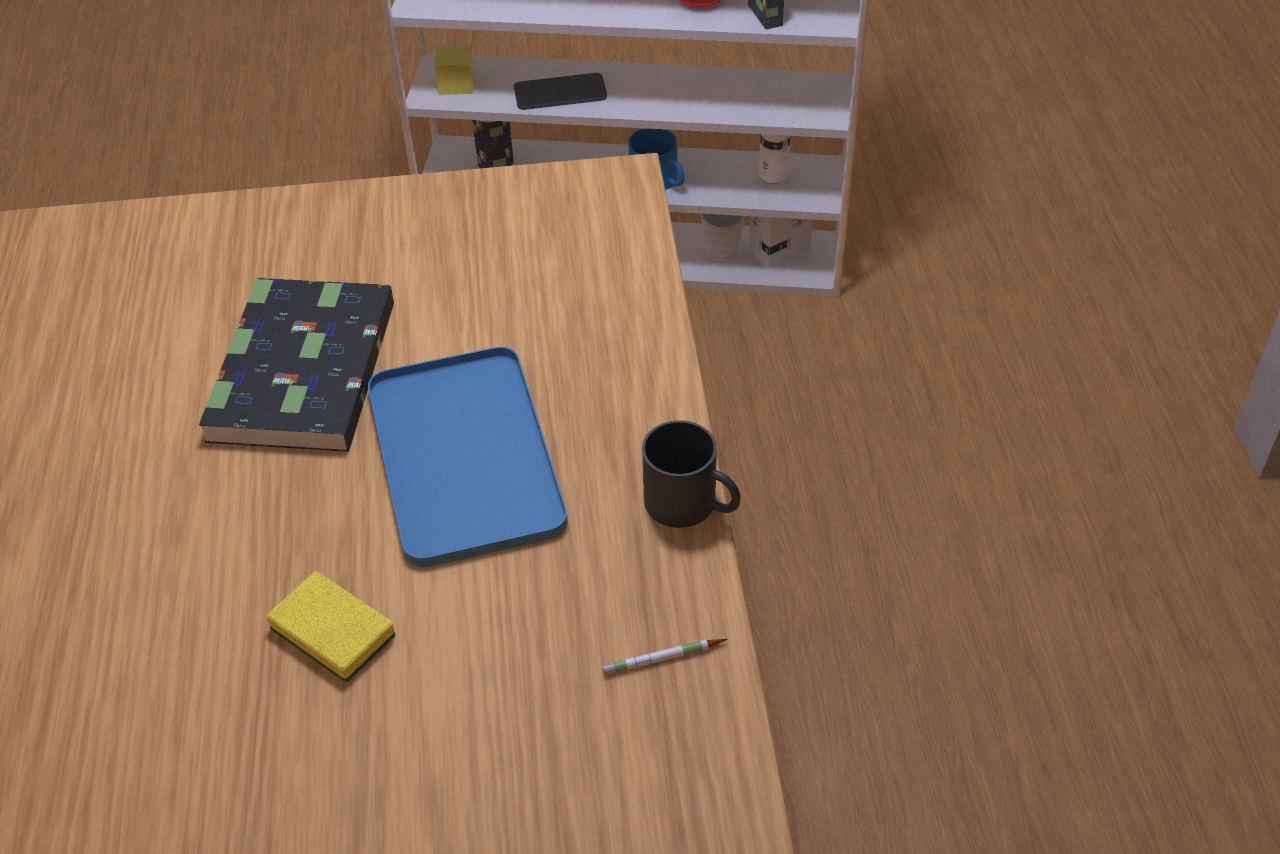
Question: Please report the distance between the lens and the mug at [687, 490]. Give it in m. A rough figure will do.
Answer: Approximately 1.6 meters.

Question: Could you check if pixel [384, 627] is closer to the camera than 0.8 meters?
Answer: no

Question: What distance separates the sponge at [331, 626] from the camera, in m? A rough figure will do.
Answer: 1.6 meters.

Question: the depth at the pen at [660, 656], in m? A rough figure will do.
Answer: About 1.5 meters from the camera.

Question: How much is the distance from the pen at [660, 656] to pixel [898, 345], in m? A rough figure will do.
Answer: Straight line: 1.3 meters.

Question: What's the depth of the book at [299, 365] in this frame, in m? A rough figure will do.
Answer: I'd estimate 1.8 meters.

